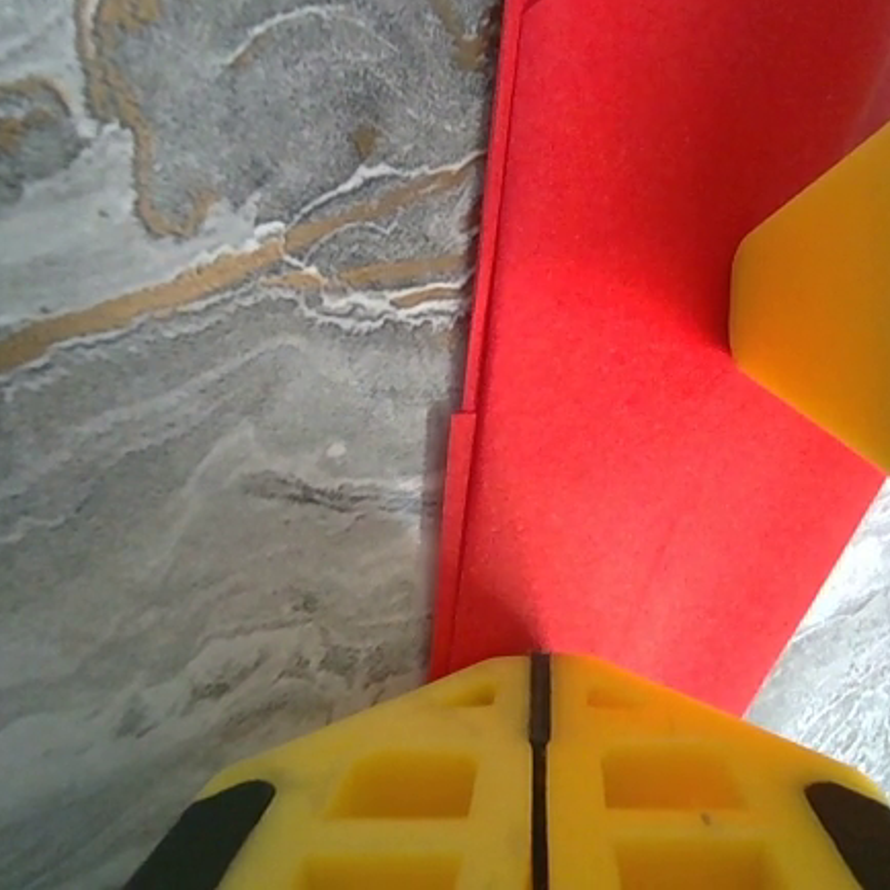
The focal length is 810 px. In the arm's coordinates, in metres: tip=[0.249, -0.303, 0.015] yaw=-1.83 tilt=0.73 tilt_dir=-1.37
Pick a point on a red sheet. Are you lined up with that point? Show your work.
Red sheet: pixel (651, 519)
Going straight down, the gripper lands at: (523, 692)
Offset right in the image ~ 0.019 m
Offset up in the image ~ 0.018 m
Image right, in the arm's axes = (cos(yaw), sin(yaw)) = (cos(-1.83), sin(-1.83)) = (-0.256, -0.967)
Image up, in the arm's axes = (-sin(yaw), cos(yaw)) = (0.967, -0.256)
Move = offset right * image right + offset up * image up = 0.019 * (-0.256, -0.967) + 0.018 * (0.967, -0.256) = (0.013, -0.023) m
Target = tip + move = (0.249, -0.303) + (0.013, -0.023) = (0.262, -0.326) m
Length of the move = sqrt(0.013**2 + (-0.023)**2) = 0.026 m
Lined up (within 0.02 m)? 0.026 >= 0.02, so no
